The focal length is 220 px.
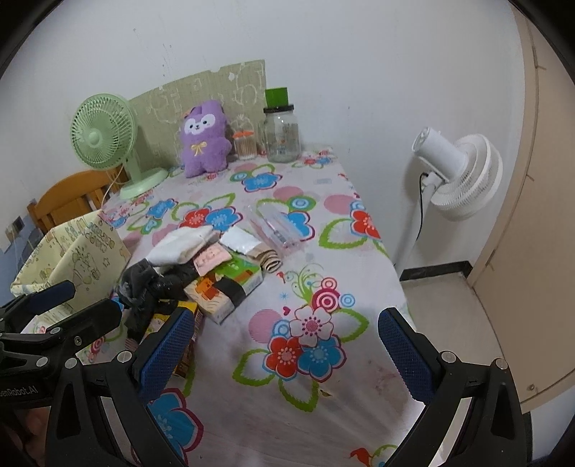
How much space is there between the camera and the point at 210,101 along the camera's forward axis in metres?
0.501

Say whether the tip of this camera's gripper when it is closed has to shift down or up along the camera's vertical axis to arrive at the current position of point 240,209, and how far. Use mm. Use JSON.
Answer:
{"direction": "up", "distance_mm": 98}

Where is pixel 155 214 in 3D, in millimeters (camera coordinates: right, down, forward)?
(-265, -65, 394)

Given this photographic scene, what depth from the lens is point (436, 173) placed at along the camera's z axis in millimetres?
494

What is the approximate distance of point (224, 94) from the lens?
1.656 feet

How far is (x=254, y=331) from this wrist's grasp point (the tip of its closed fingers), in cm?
8.6

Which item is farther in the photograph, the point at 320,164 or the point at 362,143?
the point at 362,143

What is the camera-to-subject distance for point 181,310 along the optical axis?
9.9 centimetres

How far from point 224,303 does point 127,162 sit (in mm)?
579

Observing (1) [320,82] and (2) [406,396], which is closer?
(2) [406,396]

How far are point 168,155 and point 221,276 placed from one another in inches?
23.92

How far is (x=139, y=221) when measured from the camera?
39.0cm

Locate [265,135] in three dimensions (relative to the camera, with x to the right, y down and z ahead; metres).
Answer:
(-0.048, -0.261, 0.477)

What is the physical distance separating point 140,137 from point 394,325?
81.8 centimetres

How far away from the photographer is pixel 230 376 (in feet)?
0.535

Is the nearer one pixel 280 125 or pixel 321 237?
pixel 321 237

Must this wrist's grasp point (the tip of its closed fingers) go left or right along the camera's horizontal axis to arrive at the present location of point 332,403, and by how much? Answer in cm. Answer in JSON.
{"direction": "right", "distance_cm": 3.6}

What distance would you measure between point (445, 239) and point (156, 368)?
3.800ft

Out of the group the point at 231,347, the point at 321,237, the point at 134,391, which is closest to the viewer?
the point at 134,391

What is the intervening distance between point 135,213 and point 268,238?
36.7cm

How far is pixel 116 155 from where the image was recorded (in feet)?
1.317

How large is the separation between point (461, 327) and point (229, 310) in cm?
115.8

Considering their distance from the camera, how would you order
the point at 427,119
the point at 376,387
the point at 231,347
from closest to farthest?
the point at 376,387 < the point at 231,347 < the point at 427,119

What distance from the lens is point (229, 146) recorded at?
516 mm

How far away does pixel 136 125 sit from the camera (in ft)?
1.296

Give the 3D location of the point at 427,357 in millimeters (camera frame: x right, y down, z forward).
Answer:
(53, 42, 63)

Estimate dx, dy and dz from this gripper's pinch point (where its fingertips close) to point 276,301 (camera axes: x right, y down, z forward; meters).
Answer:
(-0.010, 0.020, 0.091)
